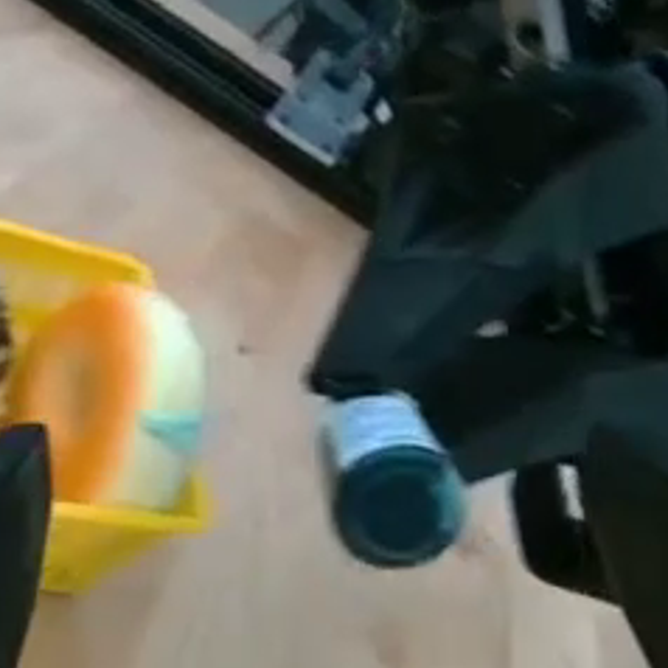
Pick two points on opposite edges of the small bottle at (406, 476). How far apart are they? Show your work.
Real size ≈ 1.7 cm
Endpoints: (330, 492), (454, 467)
Apparent size = √((454 − 330)² + (492 − 467)²) = 126 px
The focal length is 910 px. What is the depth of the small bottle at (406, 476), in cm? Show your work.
Depth = focal length × real size / apparent size = 910 × 1.7 / 126 = 12.3 cm
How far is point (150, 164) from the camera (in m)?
0.487
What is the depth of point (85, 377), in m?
0.261
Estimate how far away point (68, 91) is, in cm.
50.2
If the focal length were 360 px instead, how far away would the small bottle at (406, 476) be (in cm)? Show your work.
Depth = focal length × real size / apparent size = 360 × 1.7 / 126 = 4.9 cm
